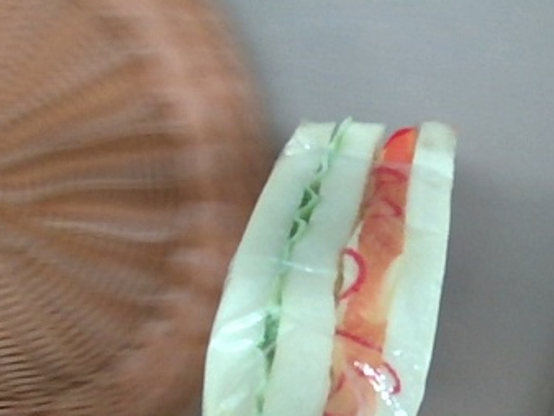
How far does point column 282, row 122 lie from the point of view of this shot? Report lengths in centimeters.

30 cm

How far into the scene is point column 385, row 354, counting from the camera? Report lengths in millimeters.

125 mm

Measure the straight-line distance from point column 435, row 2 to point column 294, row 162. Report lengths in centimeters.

15 cm

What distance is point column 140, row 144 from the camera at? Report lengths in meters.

0.29 m

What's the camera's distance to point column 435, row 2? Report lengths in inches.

11 in

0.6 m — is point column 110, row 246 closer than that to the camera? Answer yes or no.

yes

